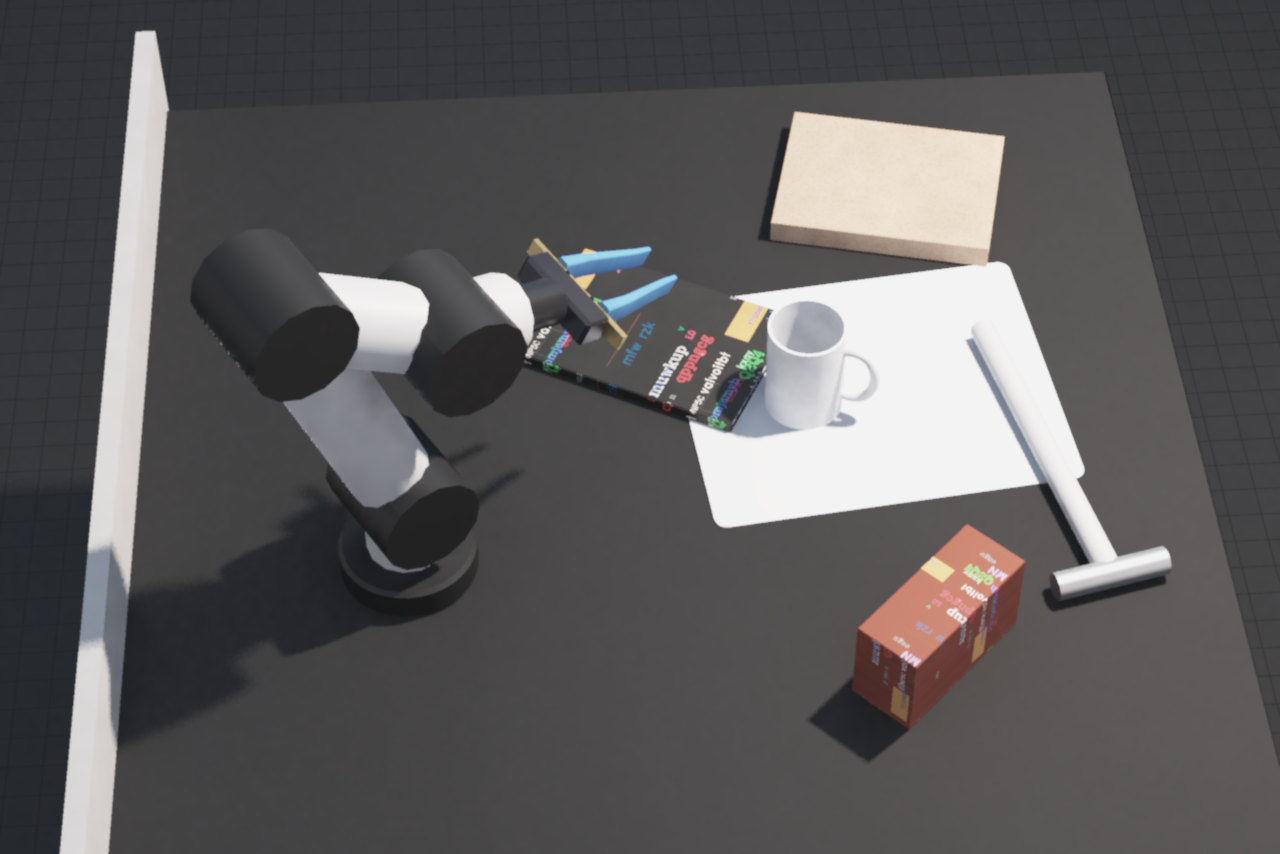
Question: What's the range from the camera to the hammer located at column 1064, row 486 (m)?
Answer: 2.67 meters

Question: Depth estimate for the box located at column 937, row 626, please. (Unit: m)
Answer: 2.47 meters

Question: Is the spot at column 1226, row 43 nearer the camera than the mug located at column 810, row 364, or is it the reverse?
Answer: The mug located at column 810, row 364

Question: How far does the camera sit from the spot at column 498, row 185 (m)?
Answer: 2.98 meters

